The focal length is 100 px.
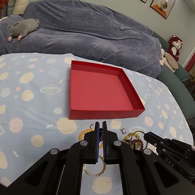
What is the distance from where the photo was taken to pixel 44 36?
0.731 metres

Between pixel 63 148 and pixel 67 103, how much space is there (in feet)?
0.451

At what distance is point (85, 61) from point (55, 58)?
16.3cm

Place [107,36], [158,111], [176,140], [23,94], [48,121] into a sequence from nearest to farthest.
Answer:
[176,140], [48,121], [23,94], [158,111], [107,36]

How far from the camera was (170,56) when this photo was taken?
1411 millimetres

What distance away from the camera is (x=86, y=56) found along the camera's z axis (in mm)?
863

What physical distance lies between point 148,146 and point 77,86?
0.327 meters

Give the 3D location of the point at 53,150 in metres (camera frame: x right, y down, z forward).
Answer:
(-0.038, 0.045, 0.068)

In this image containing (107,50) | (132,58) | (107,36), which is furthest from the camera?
(107,36)

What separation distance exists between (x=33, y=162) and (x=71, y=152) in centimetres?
18.4

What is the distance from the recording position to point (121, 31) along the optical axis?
1.124 m

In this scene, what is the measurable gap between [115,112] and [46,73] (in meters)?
0.304

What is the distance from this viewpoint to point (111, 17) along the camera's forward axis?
1.042 metres

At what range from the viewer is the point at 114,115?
0.280 meters

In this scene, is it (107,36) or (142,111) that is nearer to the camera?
(142,111)

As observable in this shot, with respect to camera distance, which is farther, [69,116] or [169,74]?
[169,74]

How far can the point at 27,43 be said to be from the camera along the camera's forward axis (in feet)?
2.089

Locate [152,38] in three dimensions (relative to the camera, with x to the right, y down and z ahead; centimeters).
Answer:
(87.8, -95.7, 116.1)

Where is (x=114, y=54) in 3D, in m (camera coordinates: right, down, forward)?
(0.169, -0.452, 0.919)

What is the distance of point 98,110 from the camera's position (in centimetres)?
23.9

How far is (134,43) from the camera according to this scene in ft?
3.732

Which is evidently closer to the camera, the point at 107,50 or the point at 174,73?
the point at 107,50

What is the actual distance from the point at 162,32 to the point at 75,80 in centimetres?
227.2
